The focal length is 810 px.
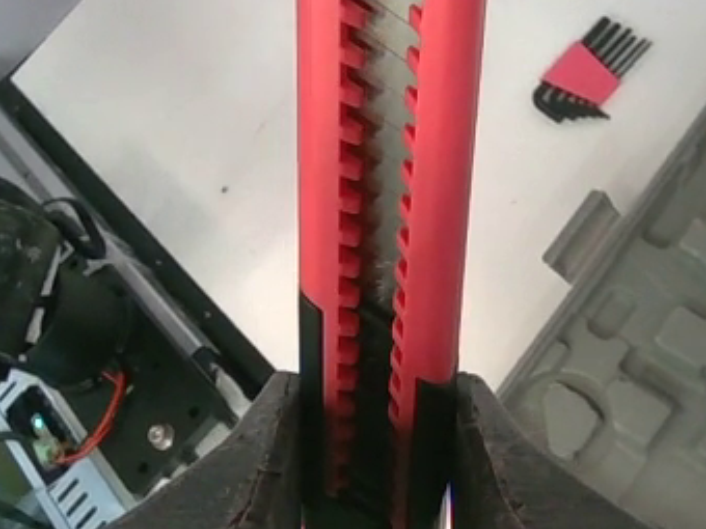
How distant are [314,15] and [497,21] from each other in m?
0.38

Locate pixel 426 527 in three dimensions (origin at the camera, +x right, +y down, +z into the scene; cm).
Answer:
(1.2, 4.3, 13.1)

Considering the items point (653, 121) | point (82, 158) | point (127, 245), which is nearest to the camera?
point (653, 121)

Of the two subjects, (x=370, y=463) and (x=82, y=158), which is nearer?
(x=370, y=463)

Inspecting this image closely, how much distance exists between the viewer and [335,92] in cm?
10.4

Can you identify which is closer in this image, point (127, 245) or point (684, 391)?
point (684, 391)

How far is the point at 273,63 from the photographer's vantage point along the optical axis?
0.52 metres

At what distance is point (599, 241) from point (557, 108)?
91 millimetres

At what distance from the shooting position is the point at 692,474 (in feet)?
1.07

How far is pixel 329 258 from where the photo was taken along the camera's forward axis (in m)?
0.12

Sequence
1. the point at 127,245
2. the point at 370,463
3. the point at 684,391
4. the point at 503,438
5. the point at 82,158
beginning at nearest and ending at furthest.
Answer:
the point at 503,438
the point at 370,463
the point at 684,391
the point at 127,245
the point at 82,158

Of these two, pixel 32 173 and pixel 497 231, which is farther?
pixel 32 173

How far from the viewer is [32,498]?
47.1 centimetres

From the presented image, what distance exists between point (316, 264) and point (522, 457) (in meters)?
0.04

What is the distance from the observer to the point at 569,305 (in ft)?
1.21

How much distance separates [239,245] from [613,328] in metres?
0.22

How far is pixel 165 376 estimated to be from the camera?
44.9cm

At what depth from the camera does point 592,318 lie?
0.37 meters

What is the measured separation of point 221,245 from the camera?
0.48 metres

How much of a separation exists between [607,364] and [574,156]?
0.11 m

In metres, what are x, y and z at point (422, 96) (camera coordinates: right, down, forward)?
(0.009, -0.021, 0.103)

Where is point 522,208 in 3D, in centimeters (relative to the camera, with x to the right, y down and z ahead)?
(8.6, -2.8, 41.1)

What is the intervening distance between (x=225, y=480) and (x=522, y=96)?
376 mm
